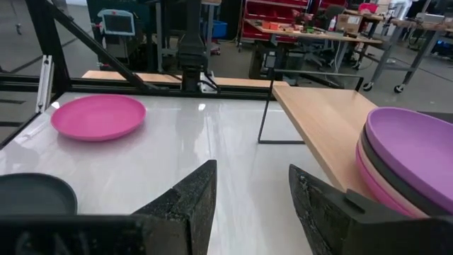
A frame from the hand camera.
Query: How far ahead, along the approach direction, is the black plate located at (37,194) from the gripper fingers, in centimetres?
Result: 19.6 cm or so.
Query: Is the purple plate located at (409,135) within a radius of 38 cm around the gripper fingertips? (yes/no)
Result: yes
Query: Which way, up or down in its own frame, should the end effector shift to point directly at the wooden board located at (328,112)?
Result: You'd move down.
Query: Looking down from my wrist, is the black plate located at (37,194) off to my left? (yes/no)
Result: yes
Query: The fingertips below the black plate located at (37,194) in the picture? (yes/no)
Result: No.
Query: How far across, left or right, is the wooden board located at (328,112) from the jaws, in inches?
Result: Best guess: 6.4 in to the right.
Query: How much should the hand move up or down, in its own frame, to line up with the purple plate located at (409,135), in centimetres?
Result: It's 5.8 cm down.
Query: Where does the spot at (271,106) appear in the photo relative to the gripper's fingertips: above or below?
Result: The spot at (271,106) appears above the gripper's fingertips in the photo.
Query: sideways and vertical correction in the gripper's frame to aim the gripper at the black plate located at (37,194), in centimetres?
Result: Move the gripper 30.5 cm to the left and 16.3 cm down.
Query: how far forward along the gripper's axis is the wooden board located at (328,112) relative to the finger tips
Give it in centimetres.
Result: Estimated 28.2 cm.
